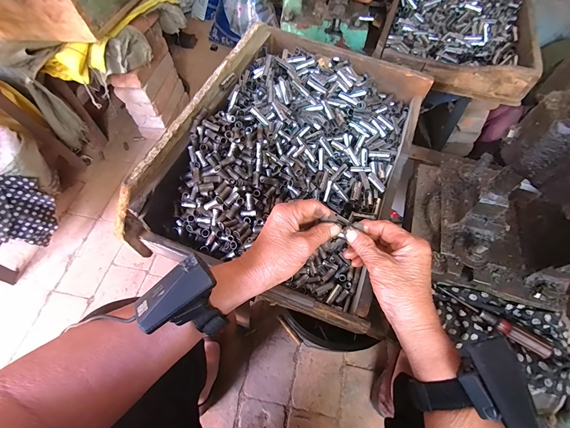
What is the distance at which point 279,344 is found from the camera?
2.443ft

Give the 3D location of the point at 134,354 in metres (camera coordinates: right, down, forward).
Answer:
(-0.134, 0.124, 0.247)

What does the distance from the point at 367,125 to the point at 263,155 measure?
20.6 centimetres

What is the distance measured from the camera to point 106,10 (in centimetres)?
71.5

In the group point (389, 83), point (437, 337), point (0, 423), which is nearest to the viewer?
point (0, 423)

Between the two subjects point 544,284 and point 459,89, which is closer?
point 544,284

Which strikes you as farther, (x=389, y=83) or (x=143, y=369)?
(x=389, y=83)

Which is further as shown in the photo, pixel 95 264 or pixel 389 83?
pixel 95 264

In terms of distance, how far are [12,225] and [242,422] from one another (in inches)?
29.67

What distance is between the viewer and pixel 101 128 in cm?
104.5

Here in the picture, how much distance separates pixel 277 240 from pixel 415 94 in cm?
47.9

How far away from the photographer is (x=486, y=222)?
0.401 meters

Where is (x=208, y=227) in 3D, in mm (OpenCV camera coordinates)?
(-116, 20, 421)

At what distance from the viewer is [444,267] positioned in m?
0.411

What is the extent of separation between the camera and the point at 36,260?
84.0 centimetres

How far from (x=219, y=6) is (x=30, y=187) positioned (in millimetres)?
1184

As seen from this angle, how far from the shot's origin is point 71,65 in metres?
0.764

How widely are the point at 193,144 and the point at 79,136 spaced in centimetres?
81.9

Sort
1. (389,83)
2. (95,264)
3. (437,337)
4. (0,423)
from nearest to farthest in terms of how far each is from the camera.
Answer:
(0,423), (437,337), (389,83), (95,264)

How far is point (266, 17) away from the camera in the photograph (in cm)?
131.1

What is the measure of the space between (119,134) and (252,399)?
41.24 inches

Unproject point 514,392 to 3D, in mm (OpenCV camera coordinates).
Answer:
(179, 139, 217)

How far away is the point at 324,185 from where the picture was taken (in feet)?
1.590
